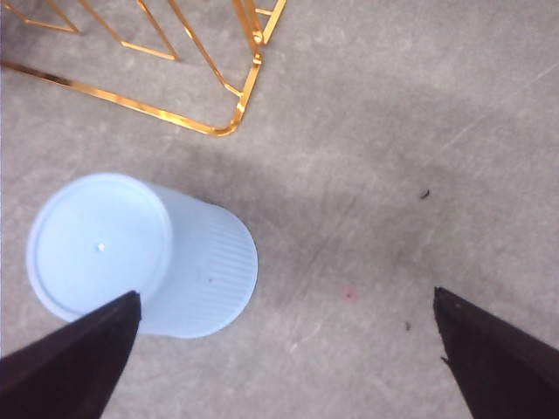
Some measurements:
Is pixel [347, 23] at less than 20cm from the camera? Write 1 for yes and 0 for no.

0

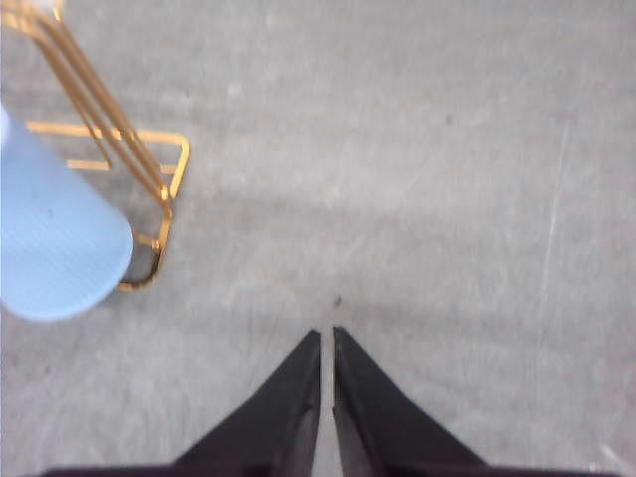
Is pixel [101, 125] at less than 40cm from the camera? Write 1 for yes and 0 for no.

1

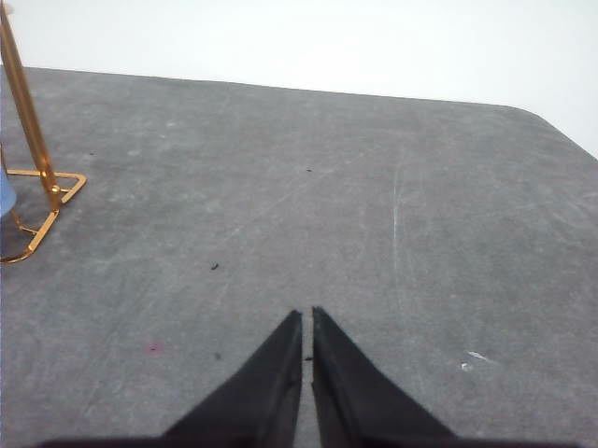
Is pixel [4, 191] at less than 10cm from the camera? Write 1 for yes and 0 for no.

0

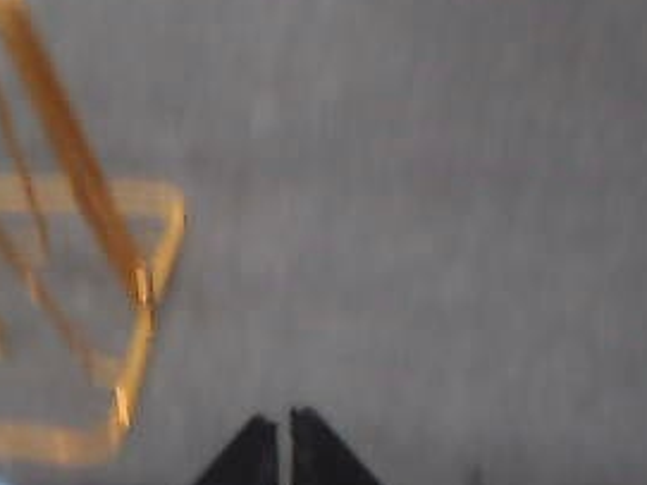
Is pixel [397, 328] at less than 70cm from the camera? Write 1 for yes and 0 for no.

1

